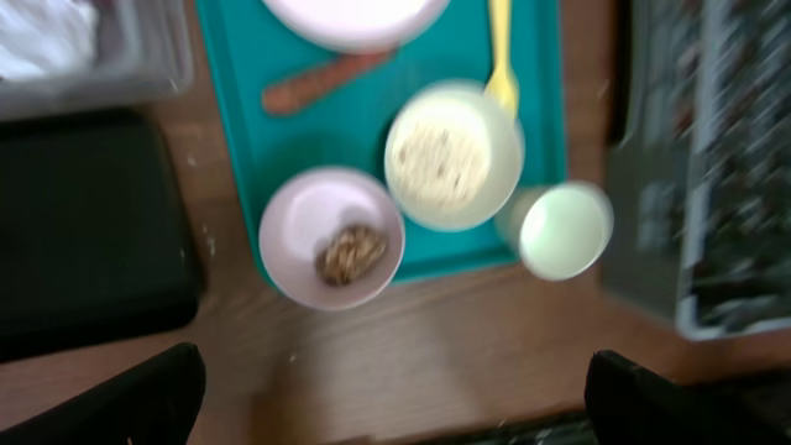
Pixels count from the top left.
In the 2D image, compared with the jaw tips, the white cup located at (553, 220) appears higher.
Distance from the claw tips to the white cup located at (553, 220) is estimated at 27.4 cm.
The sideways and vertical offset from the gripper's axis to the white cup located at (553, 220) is 13.0 cm right and 7.2 cm down.
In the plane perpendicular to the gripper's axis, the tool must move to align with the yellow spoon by 9.7 cm right and 2.4 cm up.
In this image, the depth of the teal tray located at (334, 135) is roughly 36.0 cm.
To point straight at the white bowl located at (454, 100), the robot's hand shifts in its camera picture up.
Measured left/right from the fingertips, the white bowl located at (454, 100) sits 5.0 cm right.
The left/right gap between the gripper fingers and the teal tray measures 5.6 cm left.
